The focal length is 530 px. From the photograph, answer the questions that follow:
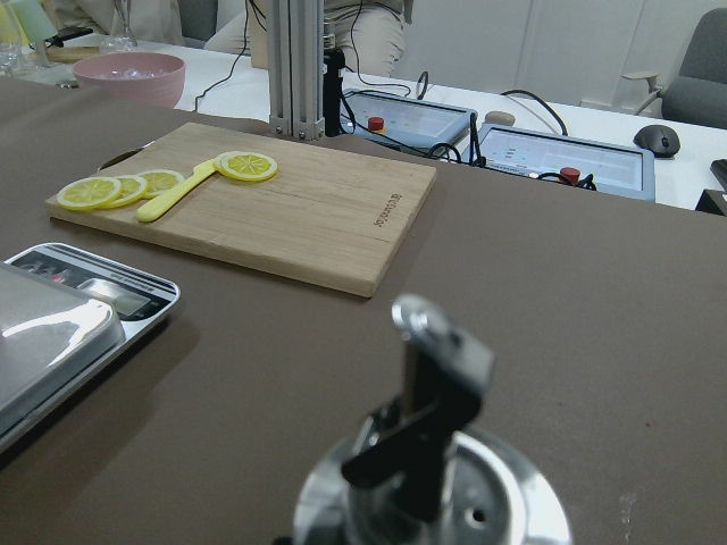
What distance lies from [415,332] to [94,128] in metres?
0.66

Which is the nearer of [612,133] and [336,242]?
[336,242]

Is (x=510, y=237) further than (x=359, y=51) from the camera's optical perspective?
No

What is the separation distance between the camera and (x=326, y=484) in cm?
22.7

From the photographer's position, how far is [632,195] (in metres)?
0.76

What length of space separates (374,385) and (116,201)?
30.7cm

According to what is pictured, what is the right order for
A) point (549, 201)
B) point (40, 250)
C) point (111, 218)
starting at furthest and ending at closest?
1. point (549, 201)
2. point (111, 218)
3. point (40, 250)

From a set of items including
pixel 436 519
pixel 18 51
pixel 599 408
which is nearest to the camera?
pixel 436 519

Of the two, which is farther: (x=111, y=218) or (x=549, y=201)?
(x=549, y=201)

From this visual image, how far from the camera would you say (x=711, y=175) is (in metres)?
0.92

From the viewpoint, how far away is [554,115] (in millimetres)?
1070

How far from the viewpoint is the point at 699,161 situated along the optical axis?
0.96 metres

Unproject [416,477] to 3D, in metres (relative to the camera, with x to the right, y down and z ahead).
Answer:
(0.019, 0.074, 0.189)

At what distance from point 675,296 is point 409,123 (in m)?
0.63

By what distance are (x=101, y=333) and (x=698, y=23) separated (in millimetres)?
2435

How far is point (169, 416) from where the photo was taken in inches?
12.63

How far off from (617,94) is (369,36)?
4.350ft

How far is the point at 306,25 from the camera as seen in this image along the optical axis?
1.973ft

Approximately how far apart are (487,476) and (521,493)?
0.01m

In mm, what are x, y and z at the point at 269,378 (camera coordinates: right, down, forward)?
(-63, 72, 350)

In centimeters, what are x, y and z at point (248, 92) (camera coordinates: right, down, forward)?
(-26.2, -40.1, 118.0)

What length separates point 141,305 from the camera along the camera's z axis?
371 mm

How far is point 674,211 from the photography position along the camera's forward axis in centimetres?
57.6
